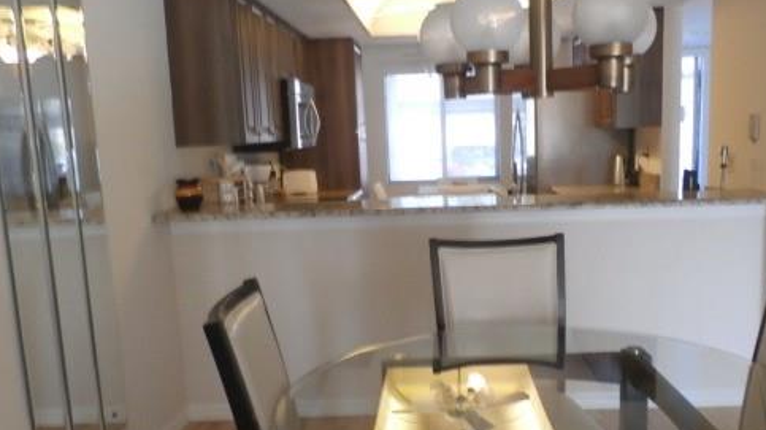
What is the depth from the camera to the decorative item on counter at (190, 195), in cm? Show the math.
Opposite edges: (189, 178), (189, 212)
Real size parallel to the image plane ≈ 16.8 cm
Apparent size = 212 − 178 = 34 px
Focal length ≈ 730 px
Distance from the camera = focal length × real size ÷ apparent size = 730 × 16.8 ÷ 34 = 360.7 cm
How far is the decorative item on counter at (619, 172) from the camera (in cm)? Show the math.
Opposite edges: (619, 153), (619, 188)
Real size parallel to the image plane ≈ 18.7 cm
Apparent size = 188 − 153 = 35 px
Distance from the camera = focal length × real size ÷ apparent size = 730 × 18.7 ÷ 35 = 390.0 cm
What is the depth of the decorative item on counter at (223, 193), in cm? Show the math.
Opposite edges: (203, 192), (238, 192)
Real size parallel to the image plane ≈ 17.5 cm
Apparent size = 238 − 203 = 35 px
Distance from the camera = focal length × real size ÷ apparent size = 730 × 17.5 ÷ 35 = 365.0 cm
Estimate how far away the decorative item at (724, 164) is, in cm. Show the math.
Opposite edges: (725, 144), (724, 189)
Real size parallel to the image plane ≈ 23.3 cm
Apparent size = √((725 − 724)² + (189 − 144)²) = 45 px
Distance from the camera = focal length × real size ÷ apparent size = 730 × 23.3 ÷ 45 = 378.0 cm
